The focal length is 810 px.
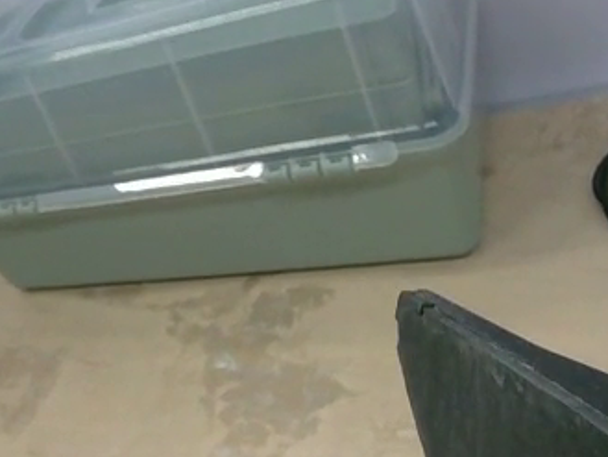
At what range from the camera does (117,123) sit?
1.726ft

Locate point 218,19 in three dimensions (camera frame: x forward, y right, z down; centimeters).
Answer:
(46.9, -5.1, -12.4)

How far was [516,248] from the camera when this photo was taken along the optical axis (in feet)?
1.827

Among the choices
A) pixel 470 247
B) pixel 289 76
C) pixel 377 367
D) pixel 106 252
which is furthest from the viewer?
pixel 106 252

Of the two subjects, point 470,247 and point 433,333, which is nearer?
point 433,333

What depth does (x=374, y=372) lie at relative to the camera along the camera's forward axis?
514mm

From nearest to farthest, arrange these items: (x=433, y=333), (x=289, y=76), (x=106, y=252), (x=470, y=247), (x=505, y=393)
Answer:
1. (x=505, y=393)
2. (x=433, y=333)
3. (x=289, y=76)
4. (x=470, y=247)
5. (x=106, y=252)

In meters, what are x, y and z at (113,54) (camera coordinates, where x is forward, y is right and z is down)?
(0.495, -0.122, -0.111)

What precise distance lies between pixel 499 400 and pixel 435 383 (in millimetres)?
26

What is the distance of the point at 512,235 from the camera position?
56.6cm

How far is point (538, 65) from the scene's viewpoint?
0.671 metres

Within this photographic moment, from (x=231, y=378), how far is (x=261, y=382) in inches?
0.87

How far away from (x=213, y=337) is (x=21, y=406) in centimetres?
15.4

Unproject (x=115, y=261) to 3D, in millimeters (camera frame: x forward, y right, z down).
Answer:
(629, -151, 27)

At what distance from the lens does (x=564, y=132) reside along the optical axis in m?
0.631

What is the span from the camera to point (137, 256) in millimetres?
617

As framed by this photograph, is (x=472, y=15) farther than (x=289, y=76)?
Yes

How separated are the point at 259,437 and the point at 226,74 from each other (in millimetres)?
221

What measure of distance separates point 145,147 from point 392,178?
0.539 feet

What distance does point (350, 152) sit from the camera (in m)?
0.492

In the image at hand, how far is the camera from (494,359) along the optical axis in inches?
4.42

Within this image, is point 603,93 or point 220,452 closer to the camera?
point 220,452

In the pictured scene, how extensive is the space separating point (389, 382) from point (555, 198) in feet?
0.595
